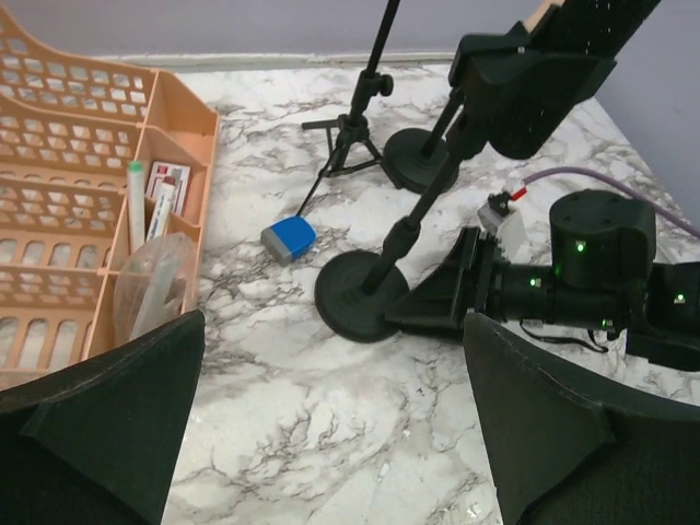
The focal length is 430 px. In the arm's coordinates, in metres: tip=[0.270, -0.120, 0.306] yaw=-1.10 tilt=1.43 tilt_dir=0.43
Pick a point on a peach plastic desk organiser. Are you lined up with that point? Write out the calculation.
Peach plastic desk organiser: pixel (89, 128)
Spot straight below the gripper: (264, 449)
Error right in the image ~ -0.205 m
Error up in the image ~ 0.268 m
Image right, in the arm's axes = (cos(yaw), sin(yaw)) = (cos(-1.10), sin(-1.10)) = (0.454, -0.891)
Image up, in the arm's axes = (-sin(yaw), cos(yaw)) = (0.891, 0.454)
Move = error right * image right + error up * image up = -0.205 * (0.454, -0.891) + 0.268 * (0.891, 0.454) = (0.146, 0.304) m
Goal = tip + move = (0.270, -0.120) + (0.146, 0.304) = (0.416, 0.184) m
Distance to move = sqrt(0.146**2 + 0.304**2) = 0.337 m
Lined up (within 0.02 m)? 0.337 >= 0.02, so no
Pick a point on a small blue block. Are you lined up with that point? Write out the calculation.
Small blue block: pixel (290, 237)
Spot straight below the gripper: (264, 449)
Error right in the image ~ 0.004 m
Error up in the image ~ 0.215 m
Image right, in the arm's axes = (cos(yaw), sin(yaw)) = (cos(-1.10), sin(-1.10)) = (0.454, -0.891)
Image up, in the arm's axes = (-sin(yaw), cos(yaw)) = (0.891, 0.454)
Move = error right * image right + error up * image up = 0.004 * (0.454, -0.891) + 0.215 * (0.891, 0.454) = (0.193, 0.094) m
Goal = tip + move = (0.270, -0.120) + (0.193, 0.094) = (0.463, -0.026) m
Distance to move = sqrt(0.193**2 + 0.094**2) = 0.215 m
Lined up (within 0.02 m)? 0.215 >= 0.02, so no
